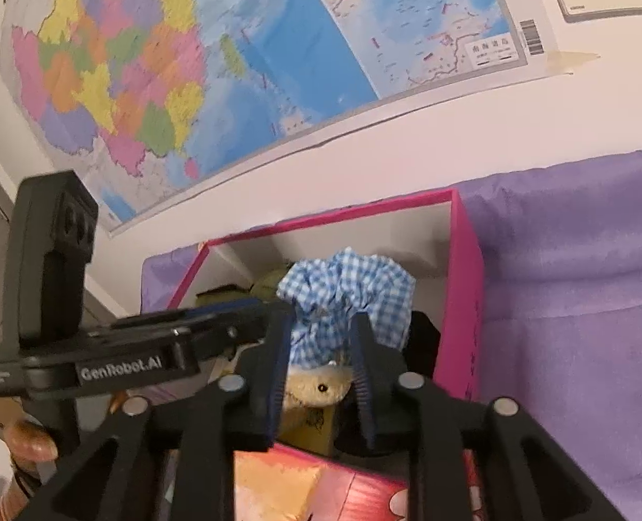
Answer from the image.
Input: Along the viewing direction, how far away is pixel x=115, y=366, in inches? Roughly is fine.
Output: about 4 inches
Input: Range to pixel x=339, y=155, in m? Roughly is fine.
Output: about 0.30 meters
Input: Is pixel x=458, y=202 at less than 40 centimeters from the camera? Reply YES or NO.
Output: YES
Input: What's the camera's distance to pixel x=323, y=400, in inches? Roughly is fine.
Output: about 8 inches
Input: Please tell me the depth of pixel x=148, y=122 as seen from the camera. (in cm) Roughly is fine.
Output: about 36 centimeters
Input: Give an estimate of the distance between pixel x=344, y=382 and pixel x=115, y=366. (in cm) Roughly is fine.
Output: about 14 centimeters
